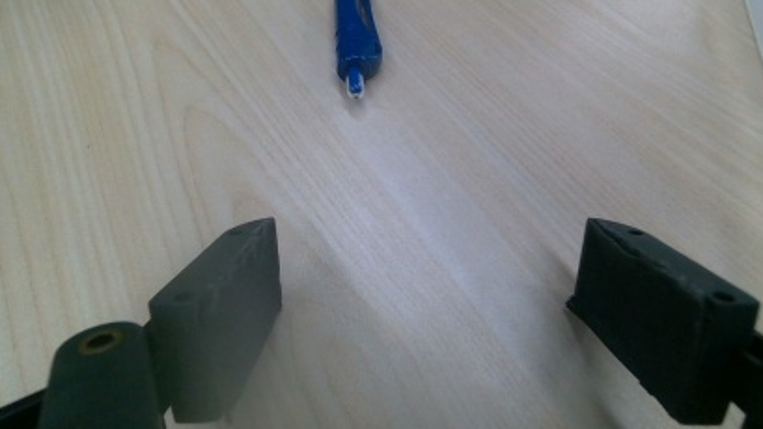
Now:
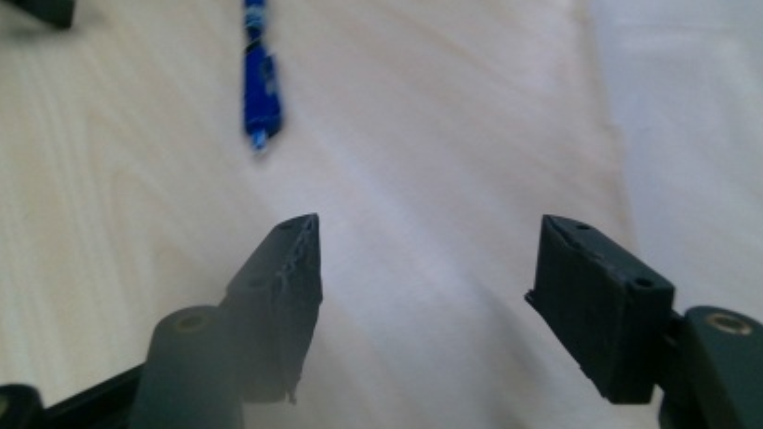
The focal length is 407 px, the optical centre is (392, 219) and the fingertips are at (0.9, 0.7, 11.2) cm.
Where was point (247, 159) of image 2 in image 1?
[340, 103]
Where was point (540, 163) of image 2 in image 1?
[688, 138]
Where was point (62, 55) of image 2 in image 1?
out of view
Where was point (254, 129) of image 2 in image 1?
[350, 70]
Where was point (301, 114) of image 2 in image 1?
[401, 59]
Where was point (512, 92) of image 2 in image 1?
[648, 54]
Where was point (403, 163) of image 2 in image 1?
[523, 124]
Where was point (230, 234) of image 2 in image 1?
[322, 186]
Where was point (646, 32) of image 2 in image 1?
out of view
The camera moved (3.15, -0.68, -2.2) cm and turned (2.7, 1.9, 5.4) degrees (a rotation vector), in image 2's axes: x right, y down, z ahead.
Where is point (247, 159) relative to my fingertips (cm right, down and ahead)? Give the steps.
In image 1: (340, 103)
Lens distortion: small
Corrected for the turn = (340, 103) rotated by (-2.7, -1.9, -5.4) degrees = (317, 129)
Shift in x = 317 - 247 = 70 px
Pixels from centre = 317 - 392 = -75 px
Depth = (focal length * move right - pixels from centre * move ahead) / shift = (407 * 3.15 - (-75) * (-2.2)) / 70 = (1282.05 - 165) / 70 = 1117.05 / 70 = 16.0 cm
Right of the camera = (x - centre x) * depth / focal length = (247 - 392) * 16.0 / 407 = -5.7 cm
Down from the camera = (y - centre y) * depth / focal length = (159 - 219) * 16.0 / 407 = -2.4 cm
From the fingertips = (right, down, depth) - fingertips = (-5.7, -2.4, 16.0) - (0.9, 0.7, 11.2) = (-6.6, -3.1, 4.8) cm
Between the fingers? no
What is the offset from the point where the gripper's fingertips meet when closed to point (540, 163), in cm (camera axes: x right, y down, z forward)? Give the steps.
In image 1: (688, 138)
Lens distortion: small
Corrected for the turn = (688, 138) rotated by (-2.7, -1.9, -5.4) degrees = (657, 133)
Shift in x = 657 - 540 = 117 px
Pixels from centre = 657 - 392 = 265 px
Depth = (focal length * move right - pixels from centre * move ahead) / shift = (407 * 3.15 - 265 * (-2.2)) / 117 = (1282.05 - (-583)) / 117 = 1865.05 / 117 = 15.9 cm
Right of the camera = (x - centre x) * depth / focal length = (540 - 392) * 15.9 / 407 = 5.8 cm
Down from the camera = (y - centre y) * depth / focal length = (163 - 219) * 15.9 / 407 = -2.2 cm
From the fingertips = (right, down, depth) - fingertips = (5.8, -2.2, 15.9) - (0.9, 0.7, 11.2) = (4.9, -2.9, 4.7) cm
Between the fingers? no
